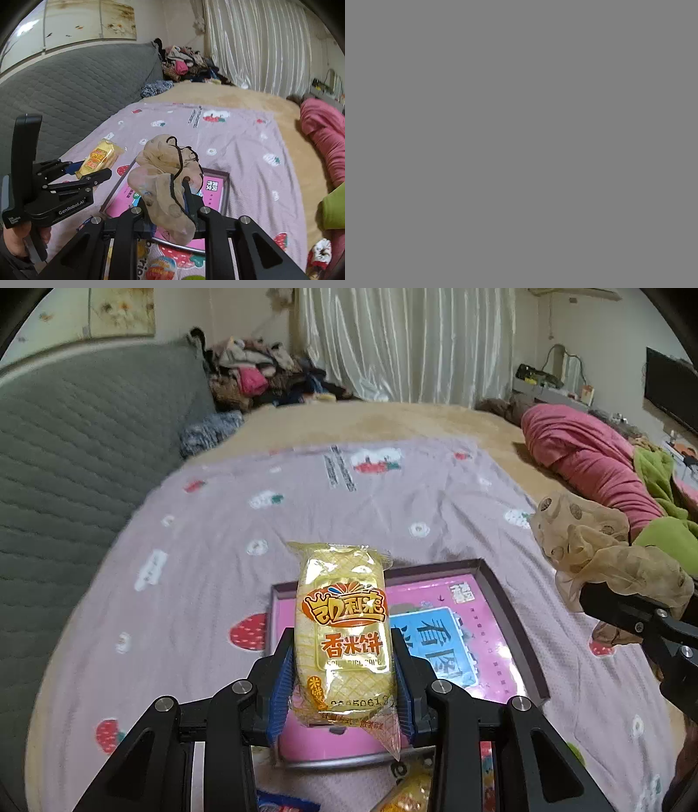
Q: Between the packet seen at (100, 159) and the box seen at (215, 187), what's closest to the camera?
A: The packet
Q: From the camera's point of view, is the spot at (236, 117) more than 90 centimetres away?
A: Nope
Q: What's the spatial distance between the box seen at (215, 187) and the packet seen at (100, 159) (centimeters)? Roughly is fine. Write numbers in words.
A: Thirty centimetres
